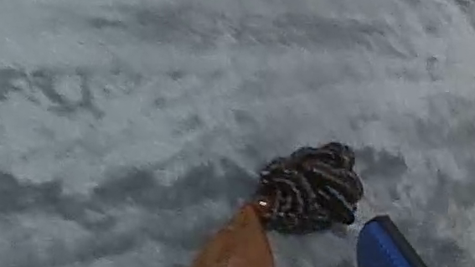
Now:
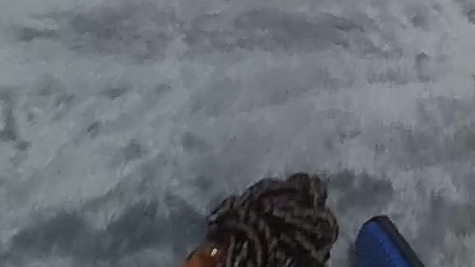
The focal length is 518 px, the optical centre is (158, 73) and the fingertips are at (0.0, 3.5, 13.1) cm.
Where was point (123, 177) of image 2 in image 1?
[186, 144]
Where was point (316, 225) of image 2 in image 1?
[346, 181]
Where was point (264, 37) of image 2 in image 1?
[300, 35]
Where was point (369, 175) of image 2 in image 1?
[387, 152]
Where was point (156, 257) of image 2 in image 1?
[213, 208]
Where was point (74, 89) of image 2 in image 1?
[141, 70]
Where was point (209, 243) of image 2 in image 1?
[258, 196]
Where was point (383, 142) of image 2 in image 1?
[398, 126]
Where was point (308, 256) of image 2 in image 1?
[340, 206]
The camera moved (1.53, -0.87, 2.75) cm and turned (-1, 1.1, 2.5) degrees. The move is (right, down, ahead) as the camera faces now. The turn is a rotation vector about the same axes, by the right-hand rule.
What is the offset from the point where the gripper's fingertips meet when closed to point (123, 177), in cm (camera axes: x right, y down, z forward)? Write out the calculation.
In image 1: (186, 144)
Lens distortion: small
With the camera's turn undone = (186, 144) rotated by (1, -1.1, -2.5) degrees = (179, 134)
Parallax in x = 179 - 123 = 56 px
Pixels from centre = 179 - 158 = 21 px
Depth = (focal length * move right - pixels from centre * move ahead) / parallax = (518 * 1.53 - 21 * 2.75) / 56 = (792.54 - 57.75) / 56 = 734.79 / 56 = 13.1 cm
Right of the camera = (x - centre x) * depth / focal length = (123 - 158) * 13.1 / 518 = -0.9 cm
Down from the camera = (y - centre y) * depth / focal length = (177 - 73) * 13.1 / 518 = 2.6 cm
Offset = (right, down, depth) - fingertips = (-0.9, 2.6, 13.1) - (0.0, 3.5, 13.1) = (-0.9, -0.9, 0.0) cm
Is that point where the fingertips would close? yes
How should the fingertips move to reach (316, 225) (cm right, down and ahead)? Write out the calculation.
In image 1: (346, 181)
Lens distortion: large, but it has little effect on this depth
With the camera's turn undone = (346, 181) rotated by (1, -1.1, -2.5) degrees = (338, 163)
Parallax in y = 163 - 225 = -62 px
Pixels from centre = 163 - 73 = 90 px
Depth = (focal length * move down - pixels from centre * move ahead) / parallax = (518 * (-0.87) - 90 * 2.75) / (-62) = (-450.66 - 247.5) / (-62) = -698.16 / (-62) = 11.3 cm
Right of the camera ~ 3.7 cm
Down from the camera ~ 3.5 cm
Offset = (right, down, depth) - fingertips = (3.7, 3.5, 11.3) - (0.0, 3.5, 13.1) = (3.7, 0.0, -1.8) cm
Is that point where the fingertips would close? maybe
